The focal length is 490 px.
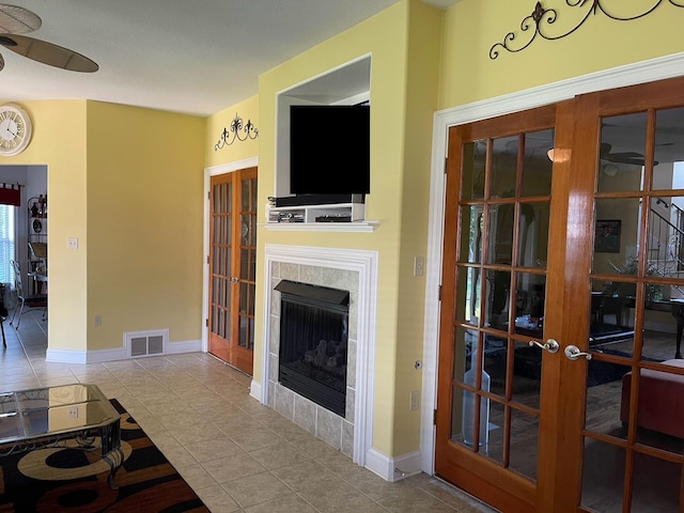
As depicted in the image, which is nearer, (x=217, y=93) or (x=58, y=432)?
(x=58, y=432)

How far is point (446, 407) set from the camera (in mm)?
2775

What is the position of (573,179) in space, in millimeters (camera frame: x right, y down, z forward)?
(1019, -341, 2152)

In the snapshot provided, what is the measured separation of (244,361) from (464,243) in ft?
9.56

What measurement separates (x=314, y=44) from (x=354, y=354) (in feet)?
6.90

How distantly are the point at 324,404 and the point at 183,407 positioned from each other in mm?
1274

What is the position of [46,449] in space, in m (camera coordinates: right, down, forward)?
(-1.87, 1.22, 3.10)

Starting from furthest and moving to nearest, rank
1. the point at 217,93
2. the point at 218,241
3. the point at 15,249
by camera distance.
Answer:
the point at 15,249 → the point at 218,241 → the point at 217,93

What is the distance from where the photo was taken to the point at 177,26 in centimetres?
308

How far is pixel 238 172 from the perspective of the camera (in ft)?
16.2

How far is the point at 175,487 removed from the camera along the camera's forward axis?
8.73ft

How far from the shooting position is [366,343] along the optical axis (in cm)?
295

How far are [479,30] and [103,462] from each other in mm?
3281

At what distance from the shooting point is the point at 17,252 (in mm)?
8219

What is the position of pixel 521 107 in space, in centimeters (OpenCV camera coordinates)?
(87, -73, 239)

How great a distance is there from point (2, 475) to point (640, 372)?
3.28 m

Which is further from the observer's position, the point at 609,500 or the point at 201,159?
the point at 201,159

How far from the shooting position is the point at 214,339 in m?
5.48

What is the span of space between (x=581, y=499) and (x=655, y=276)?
1032 millimetres

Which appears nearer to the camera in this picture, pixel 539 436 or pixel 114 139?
pixel 539 436

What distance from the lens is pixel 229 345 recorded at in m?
5.12

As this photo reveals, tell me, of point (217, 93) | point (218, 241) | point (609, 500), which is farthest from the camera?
point (218, 241)

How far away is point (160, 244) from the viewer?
5.46 metres
